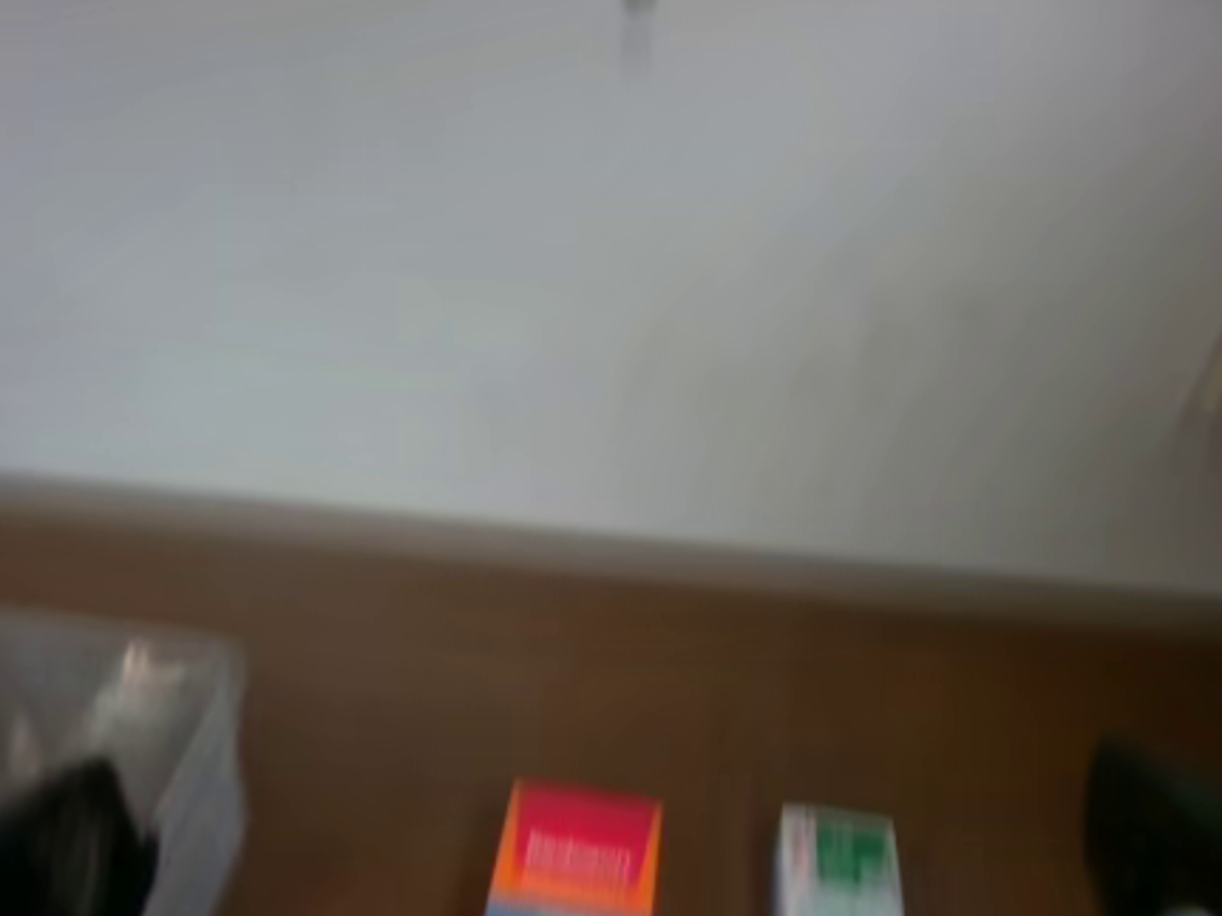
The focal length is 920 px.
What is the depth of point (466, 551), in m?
0.618
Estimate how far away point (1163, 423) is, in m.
0.548
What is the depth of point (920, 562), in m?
0.628
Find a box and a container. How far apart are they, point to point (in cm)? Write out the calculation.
Box: at (568, 911), depth ≈ 36.9 cm
Container: at (46, 690), depth ≈ 41.3 cm
Difference in the image plane ≈ 24.8 cm
Depth difference = 41.3 - 36.9 = 4.4 cm
Total distance = √(difference in the image plane² + depth difference²) = √(24.8² + 4.4²) = 25.2 cm
